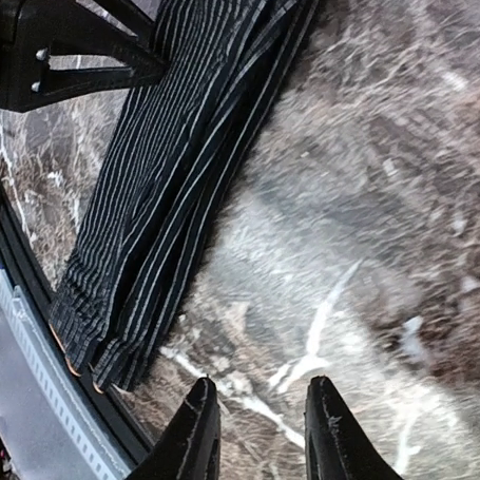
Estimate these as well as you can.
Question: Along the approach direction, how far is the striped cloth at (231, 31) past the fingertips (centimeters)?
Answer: ~10.8cm.

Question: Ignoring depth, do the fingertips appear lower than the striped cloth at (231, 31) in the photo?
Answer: Yes.

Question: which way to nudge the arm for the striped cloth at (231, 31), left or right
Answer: Left.

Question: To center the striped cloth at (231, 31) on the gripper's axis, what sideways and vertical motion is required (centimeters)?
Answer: Left: 1.4cm; up: 10.4cm.

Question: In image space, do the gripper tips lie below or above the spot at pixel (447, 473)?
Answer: Above.

